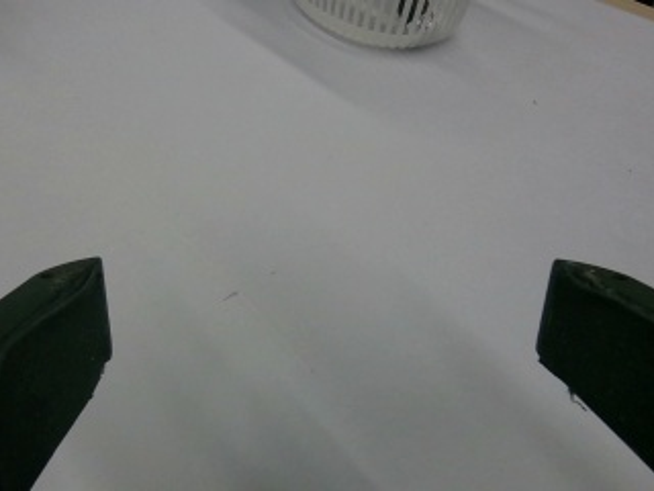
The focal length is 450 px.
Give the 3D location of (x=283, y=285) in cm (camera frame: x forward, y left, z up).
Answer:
(17.4, 1.8, -1.6)

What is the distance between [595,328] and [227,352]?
4.42 inches

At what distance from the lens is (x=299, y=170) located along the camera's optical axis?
0.215m

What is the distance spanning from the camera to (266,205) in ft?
0.652

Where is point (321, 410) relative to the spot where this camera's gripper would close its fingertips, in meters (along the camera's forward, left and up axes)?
(0.035, 0.000, -0.048)

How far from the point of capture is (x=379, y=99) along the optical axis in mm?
258

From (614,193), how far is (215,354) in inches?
8.16

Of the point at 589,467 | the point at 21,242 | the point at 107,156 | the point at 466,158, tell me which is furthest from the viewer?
the point at 466,158

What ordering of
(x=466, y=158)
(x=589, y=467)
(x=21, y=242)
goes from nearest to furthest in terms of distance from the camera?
(x=589, y=467) < (x=21, y=242) < (x=466, y=158)

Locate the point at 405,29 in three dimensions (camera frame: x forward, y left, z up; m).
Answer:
(0.279, -0.048, 0.133)

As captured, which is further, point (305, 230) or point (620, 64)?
point (620, 64)

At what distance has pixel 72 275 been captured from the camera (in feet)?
0.243

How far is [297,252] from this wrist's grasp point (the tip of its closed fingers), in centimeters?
7.3

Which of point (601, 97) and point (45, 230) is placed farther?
point (601, 97)

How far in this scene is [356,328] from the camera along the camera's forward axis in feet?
0.550

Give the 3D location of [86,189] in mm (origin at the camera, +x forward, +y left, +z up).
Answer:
(191, 108, 25)

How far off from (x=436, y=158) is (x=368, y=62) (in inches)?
3.55

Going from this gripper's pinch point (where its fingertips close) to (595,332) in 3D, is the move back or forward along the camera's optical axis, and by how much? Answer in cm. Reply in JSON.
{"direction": "back", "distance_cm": 3.2}

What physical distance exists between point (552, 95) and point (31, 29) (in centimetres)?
32.6

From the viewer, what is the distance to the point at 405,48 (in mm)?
294

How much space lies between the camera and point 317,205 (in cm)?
20.3

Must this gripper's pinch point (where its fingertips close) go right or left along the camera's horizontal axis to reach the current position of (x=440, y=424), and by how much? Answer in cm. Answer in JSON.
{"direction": "right", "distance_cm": 3.9}

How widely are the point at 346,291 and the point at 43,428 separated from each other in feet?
0.414

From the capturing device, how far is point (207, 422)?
140 mm

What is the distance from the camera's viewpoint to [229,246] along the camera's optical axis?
182 mm

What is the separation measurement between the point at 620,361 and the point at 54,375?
0.296 feet

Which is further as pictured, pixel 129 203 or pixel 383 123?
pixel 383 123
